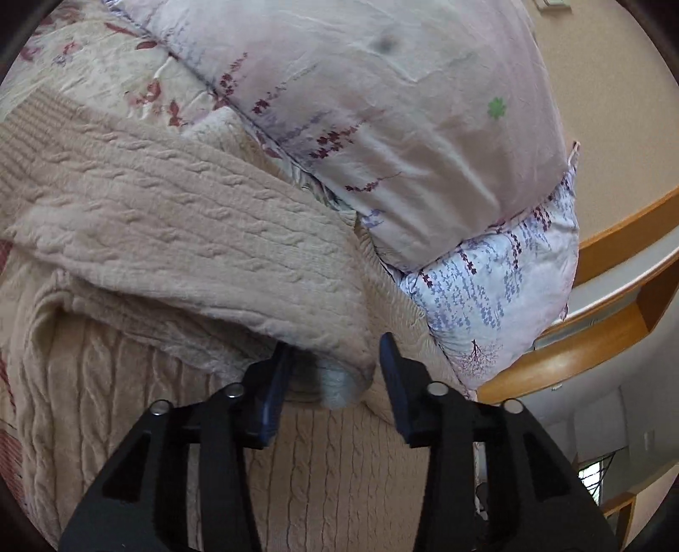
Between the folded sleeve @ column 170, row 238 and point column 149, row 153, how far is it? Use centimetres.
4.8 cm
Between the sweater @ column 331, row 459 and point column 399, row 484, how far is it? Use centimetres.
10.6 cm
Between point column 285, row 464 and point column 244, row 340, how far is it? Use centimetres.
7.1 cm
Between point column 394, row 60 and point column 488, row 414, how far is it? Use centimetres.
21.0 cm
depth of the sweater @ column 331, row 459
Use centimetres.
13.4 cm
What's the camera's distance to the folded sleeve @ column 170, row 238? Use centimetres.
8.3 cm
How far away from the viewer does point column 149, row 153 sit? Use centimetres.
8.7 cm
